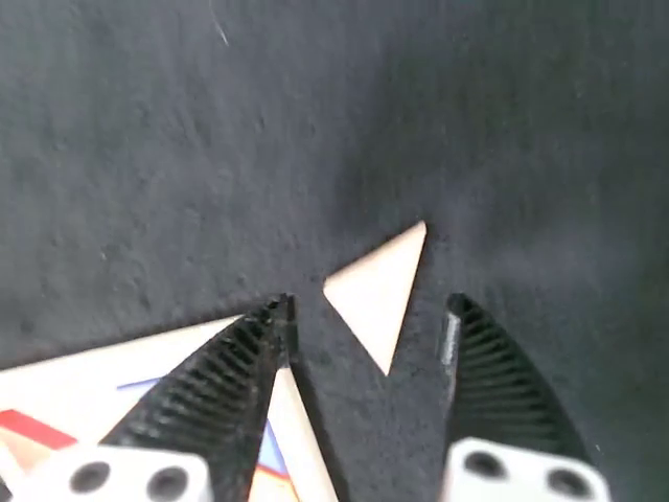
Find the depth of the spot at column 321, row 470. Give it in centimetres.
roughly 16.9 cm
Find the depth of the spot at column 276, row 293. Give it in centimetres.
roughly 14.6 cm
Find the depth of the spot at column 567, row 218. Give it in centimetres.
roughly 13.3 cm
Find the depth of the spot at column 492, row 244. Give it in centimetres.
roughly 13.7 cm
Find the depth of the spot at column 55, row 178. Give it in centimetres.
roughly 13.7 cm
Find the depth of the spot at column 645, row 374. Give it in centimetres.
roughly 15.0 cm
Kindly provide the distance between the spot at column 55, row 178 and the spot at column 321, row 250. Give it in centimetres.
roughly 8.0 cm
